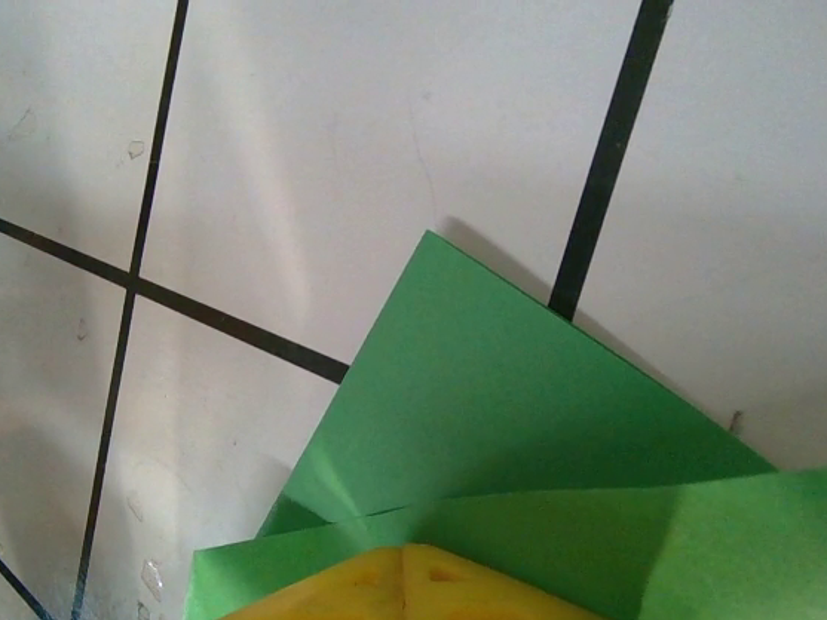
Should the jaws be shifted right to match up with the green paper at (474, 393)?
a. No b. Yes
b

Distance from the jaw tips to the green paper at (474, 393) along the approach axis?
0.8 centimetres

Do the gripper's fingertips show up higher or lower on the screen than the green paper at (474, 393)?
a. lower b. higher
a

